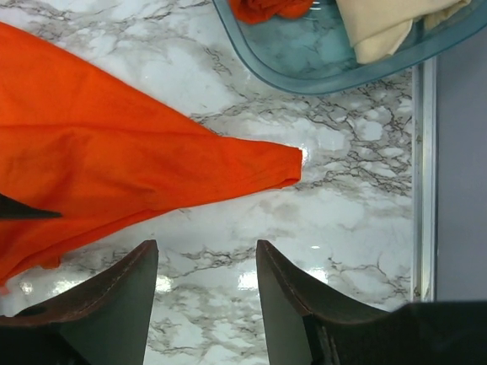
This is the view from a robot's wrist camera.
The axial distance from the jaws to the blue bin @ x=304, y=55 is 269 millimetres.
In the pointing direction, the distance still to close between the jaws and the orange cloth @ x=62, y=138 is 197 millimetres.
Relative to my fingers, the orange cloth @ x=62, y=138 is on my left.
Relative to my fingers, the blue bin is on my right.
